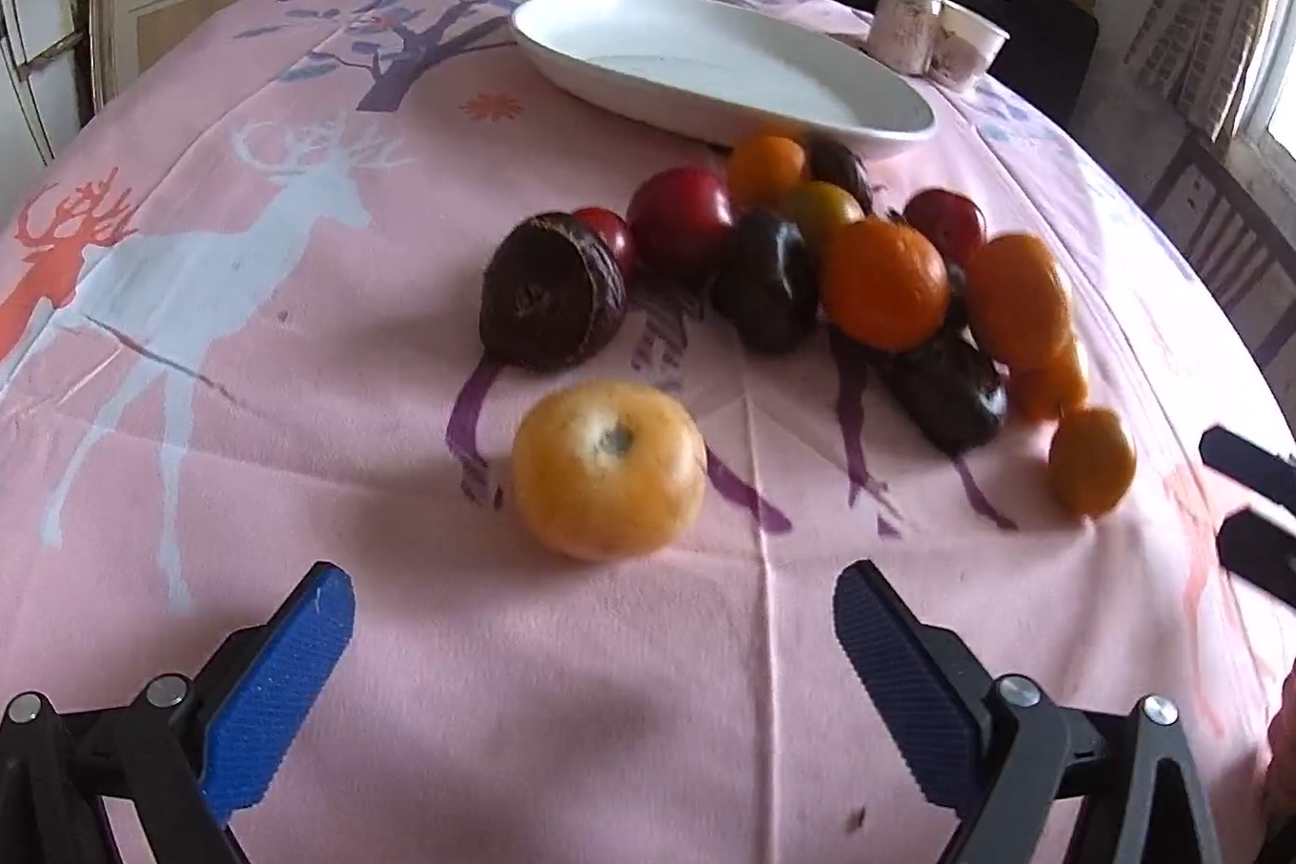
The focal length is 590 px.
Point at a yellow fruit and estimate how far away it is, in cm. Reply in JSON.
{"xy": [608, 459], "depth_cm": 12.0}
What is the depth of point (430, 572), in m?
0.13
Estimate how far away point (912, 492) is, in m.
0.16
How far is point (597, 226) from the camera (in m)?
0.18
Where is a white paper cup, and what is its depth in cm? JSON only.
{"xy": [968, 47], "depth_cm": 39.6}
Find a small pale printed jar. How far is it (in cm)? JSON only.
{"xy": [904, 30], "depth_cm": 40.7}
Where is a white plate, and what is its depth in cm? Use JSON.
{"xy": [698, 68], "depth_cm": 32.5}
